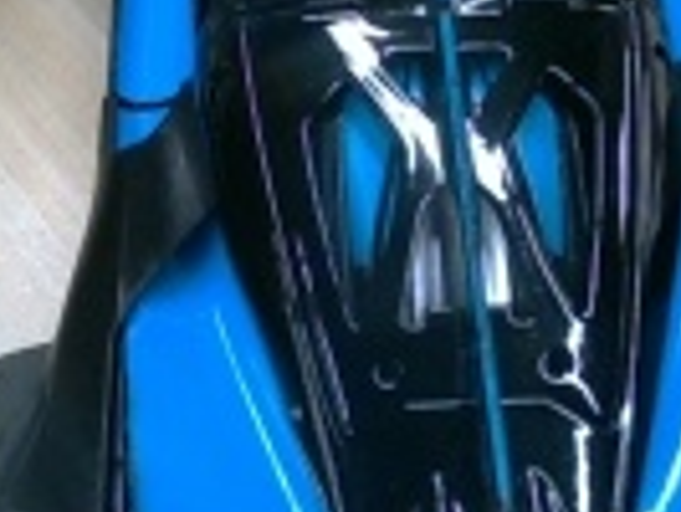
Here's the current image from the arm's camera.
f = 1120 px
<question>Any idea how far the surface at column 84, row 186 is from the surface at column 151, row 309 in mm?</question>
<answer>52</answer>
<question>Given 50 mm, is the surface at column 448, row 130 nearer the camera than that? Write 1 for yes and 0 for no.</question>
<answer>0</answer>
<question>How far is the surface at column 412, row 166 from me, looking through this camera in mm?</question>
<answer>91</answer>
